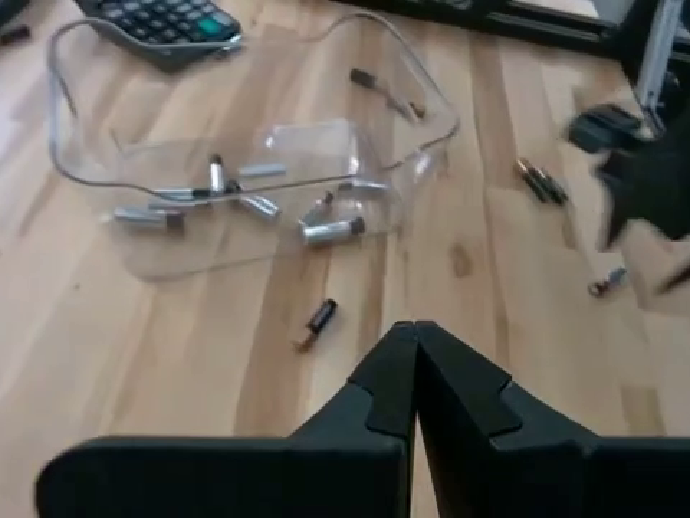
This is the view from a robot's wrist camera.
Please tell me the depth of the point at (144,415) as seen from the camera. A rough figure will do.
Maybe 29 cm.
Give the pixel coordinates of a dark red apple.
I can't see the dark red apple here.
Is it more than 70 cm from the camera to the point at (289,348)? Write 1 for yes and 0 for no.
0
What distance is the loose battery @ (316,320) from the camera at? A rough figure will do.
Around 33 cm.
